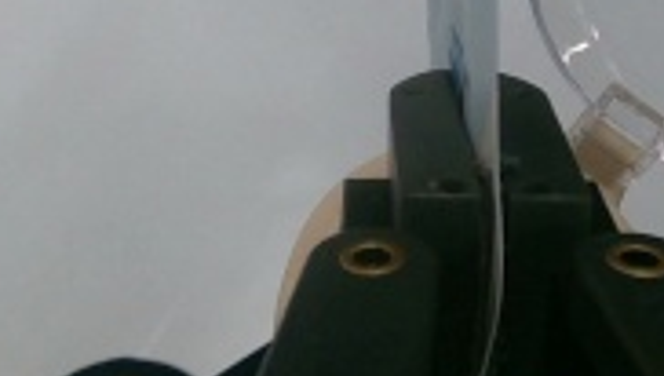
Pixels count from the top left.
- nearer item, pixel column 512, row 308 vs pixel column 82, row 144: Pixel column 512, row 308.
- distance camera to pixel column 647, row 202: 11 inches.
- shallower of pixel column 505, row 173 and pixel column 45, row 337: Pixel column 505, row 173.
